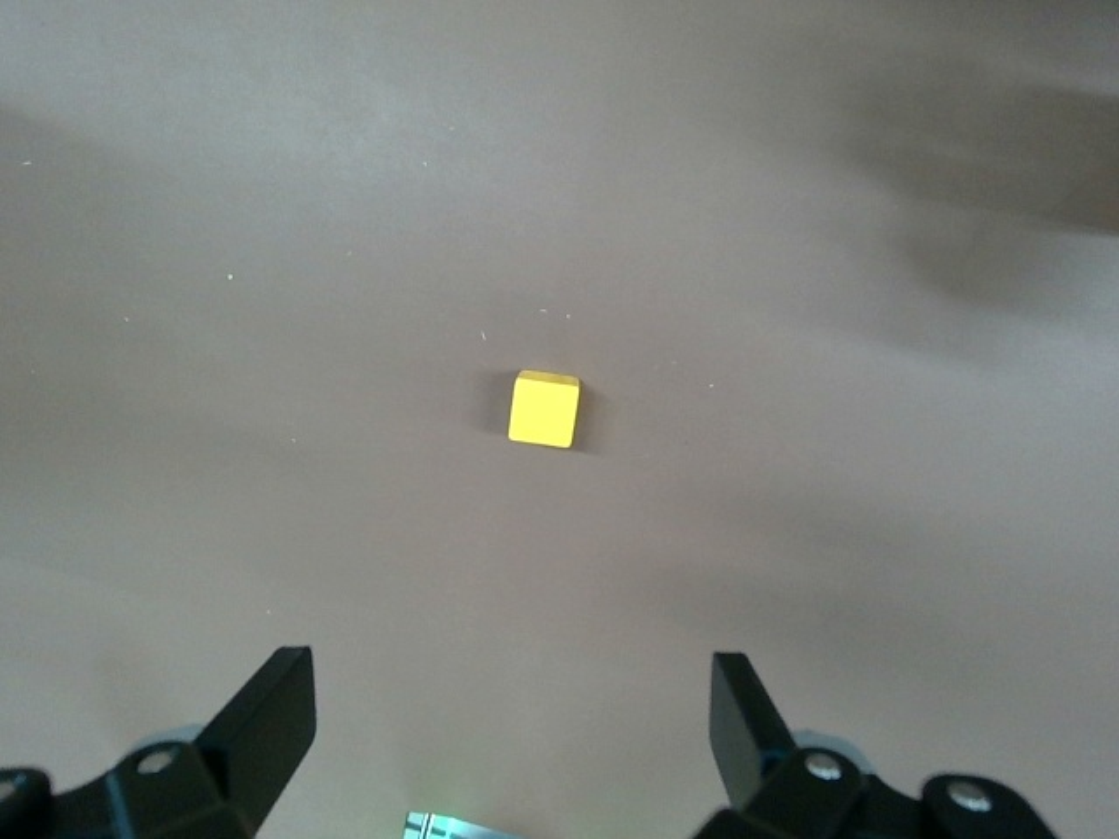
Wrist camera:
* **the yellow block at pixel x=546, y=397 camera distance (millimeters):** 526
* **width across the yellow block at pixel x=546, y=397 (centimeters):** 4.9
